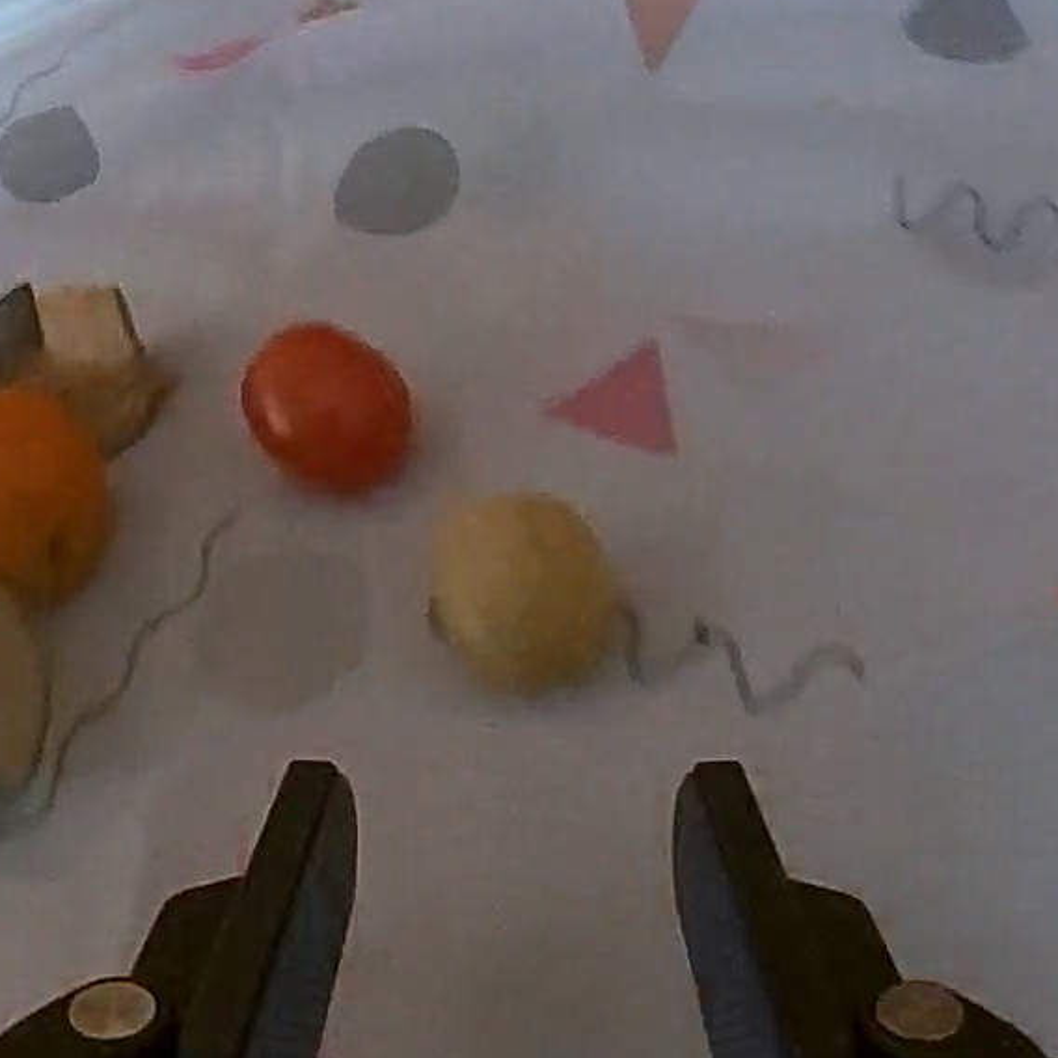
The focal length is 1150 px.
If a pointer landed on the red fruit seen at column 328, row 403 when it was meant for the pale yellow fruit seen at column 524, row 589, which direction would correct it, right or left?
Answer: right
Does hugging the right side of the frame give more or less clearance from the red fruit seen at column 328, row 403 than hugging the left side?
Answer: more
